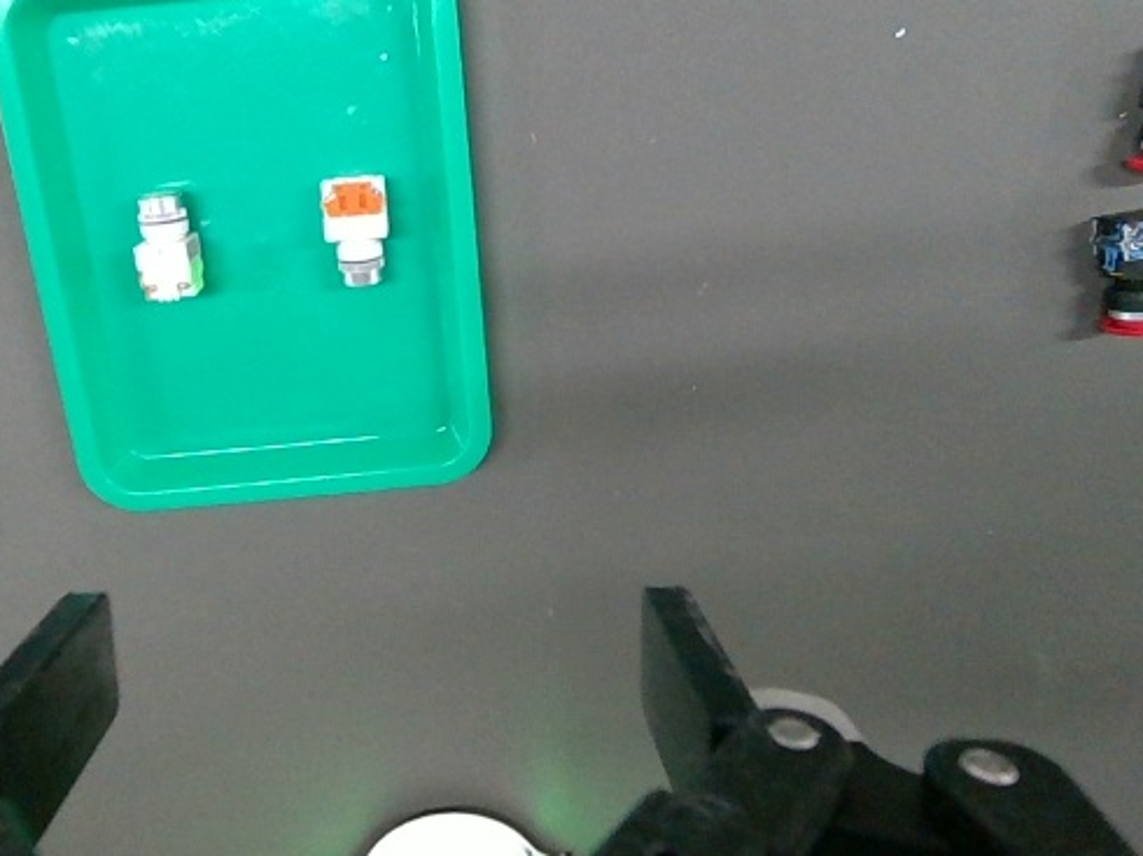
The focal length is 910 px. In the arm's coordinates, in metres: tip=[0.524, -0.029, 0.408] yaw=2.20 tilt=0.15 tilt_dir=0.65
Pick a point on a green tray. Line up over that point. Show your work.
Green tray: pixel (236, 78)
Spot straight below the gripper: (419, 249)
Error right in the image ≈ -0.106 m
Error up in the image ≈ 0.106 m
Image right, in the arm's axes = (cos(yaw), sin(yaw)) = (cos(2.20), sin(2.20)) = (-0.589, 0.808)
Image up, in the arm's axes = (-sin(yaw), cos(yaw)) = (-0.808, -0.589)
Move = error right × image right + error up × image up = -0.106 × (-0.589, 0.808) + 0.106 × (-0.808, -0.589) = (-0.023, -0.148) m
New position = tip + move = (0.524, -0.029) + (-0.023, -0.148) = (0.501, -0.177) m
Distance to move = √((-0.023)² + (-0.148)²) = 0.150 m
Lined up before the move (within 0.02 m)? 0.150 ≥ 0.02, so no
